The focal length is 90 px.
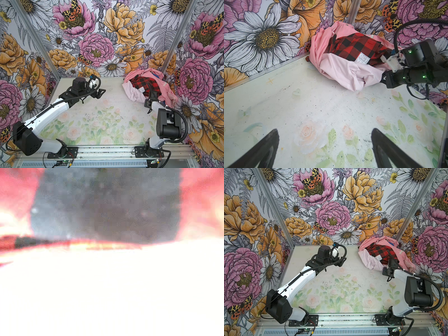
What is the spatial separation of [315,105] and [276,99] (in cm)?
16.4

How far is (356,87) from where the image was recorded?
0.410m

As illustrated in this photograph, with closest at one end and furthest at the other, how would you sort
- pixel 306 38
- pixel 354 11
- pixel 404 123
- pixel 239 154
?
pixel 239 154
pixel 404 123
pixel 306 38
pixel 354 11

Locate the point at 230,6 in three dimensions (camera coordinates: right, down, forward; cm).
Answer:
(-31.5, -21.8, 24.2)

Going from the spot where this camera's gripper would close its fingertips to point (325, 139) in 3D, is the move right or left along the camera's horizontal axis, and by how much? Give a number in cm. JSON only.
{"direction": "left", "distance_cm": 2.8}

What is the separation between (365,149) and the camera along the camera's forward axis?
351 millimetres

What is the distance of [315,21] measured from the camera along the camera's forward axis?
1.608 ft

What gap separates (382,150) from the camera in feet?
0.288

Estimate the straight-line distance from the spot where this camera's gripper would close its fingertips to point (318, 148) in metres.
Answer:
0.272

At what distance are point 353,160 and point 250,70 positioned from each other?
54.3 cm

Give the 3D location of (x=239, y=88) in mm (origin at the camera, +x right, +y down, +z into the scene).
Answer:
(-401, 17, 351)

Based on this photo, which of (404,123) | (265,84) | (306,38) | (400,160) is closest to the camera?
(400,160)

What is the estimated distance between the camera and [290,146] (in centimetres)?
29.8

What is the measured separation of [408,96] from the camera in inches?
21.32

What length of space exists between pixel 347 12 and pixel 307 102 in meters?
0.611

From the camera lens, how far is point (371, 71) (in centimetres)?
41.9

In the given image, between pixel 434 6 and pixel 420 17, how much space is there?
0.050 m

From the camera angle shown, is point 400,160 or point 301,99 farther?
point 301,99

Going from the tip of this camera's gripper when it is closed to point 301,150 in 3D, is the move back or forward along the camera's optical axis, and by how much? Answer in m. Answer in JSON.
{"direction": "forward", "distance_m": 0.206}

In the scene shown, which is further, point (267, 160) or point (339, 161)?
point (339, 161)

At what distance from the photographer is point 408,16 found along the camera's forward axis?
1.664 ft

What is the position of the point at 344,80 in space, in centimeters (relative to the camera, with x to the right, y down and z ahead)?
(3.2, -1.6, 41.2)

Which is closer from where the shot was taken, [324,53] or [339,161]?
[339,161]

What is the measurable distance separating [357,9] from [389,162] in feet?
2.517

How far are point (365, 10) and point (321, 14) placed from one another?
0.995ft

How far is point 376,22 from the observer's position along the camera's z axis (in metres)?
0.607

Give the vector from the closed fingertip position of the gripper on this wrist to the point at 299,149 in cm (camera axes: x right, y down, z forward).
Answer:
(-11.0, 14.9, 20.5)
